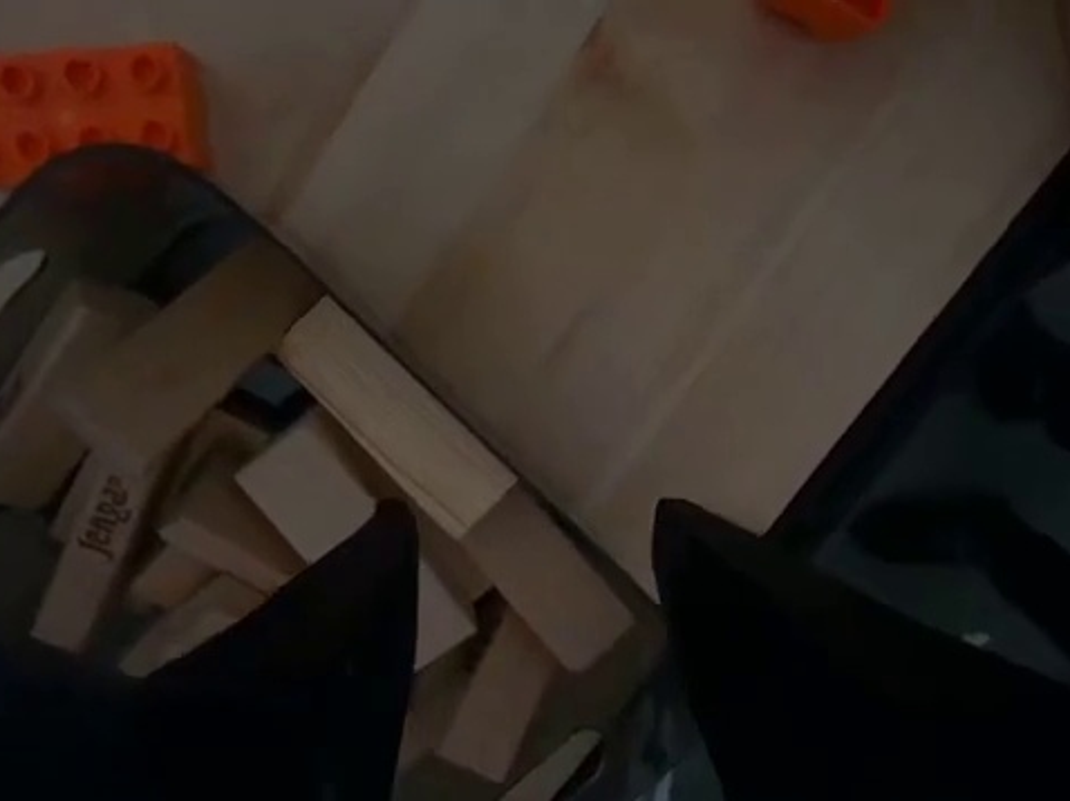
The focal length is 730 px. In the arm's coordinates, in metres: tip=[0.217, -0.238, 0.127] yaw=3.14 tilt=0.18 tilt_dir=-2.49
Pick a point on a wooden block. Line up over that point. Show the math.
Wooden block: pixel (388, 410)
Going straight down, the gripper lands at: (451, 367)
Gap right in the picture ≈ -0.022 m
Gap up in the picture ≈ 0.000 m
Picture right, in the arm's axes = (cos(yaw), sin(yaw)) = (cos(3.14), sin(3.14)) = (-1.000, 0.002)
Picture up, in the arm's axes = (-sin(yaw), cos(yaw)) = (-0.002, -1.000)
Move = gap right · picture right + gap up · picture up = -0.022 · (-1.000, 0.002) + 0.000 · (-0.002, -1.000) = (0.022, 0.000) m
Goal = tip + move = (0.217, -0.238) + (0.022, 0.000) = (0.239, -0.238) m
Length of the move = √(0.022² + 0.000²) = 0.022 m
Lined up already (within 0.02 m)? 0.022 ≥ 0.02, so no
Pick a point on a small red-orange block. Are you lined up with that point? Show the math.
Small red-orange block: pixel (30, 106)
Going straight down, the gripper lands at: (451, 367)
Gap right in the picture ≈ -0.113 m
Gap up in the picture ≈ 0.077 m
Picture right, in the arm's axes = (cos(yaw), sin(yaw)) = (cos(3.14), sin(3.14)) = (-1.000, 0.002)
Picture up, in the arm's axes = (-sin(yaw), cos(yaw)) = (-0.002, -1.000)
Move = gap right · picture right + gap up · picture up = -0.113 · (-1.000, 0.002) + 0.077 · (-0.002, -1.000) = (0.113, -0.077) m
Goal = tip + move = (0.217, -0.238) + (0.113, -0.077) = (0.330, -0.315) m
Length of the move = √(0.113² + (-0.077)²) = 0.137 m
Lined up (within 0.02 m)? 0.137 ≥ 0.02, so no
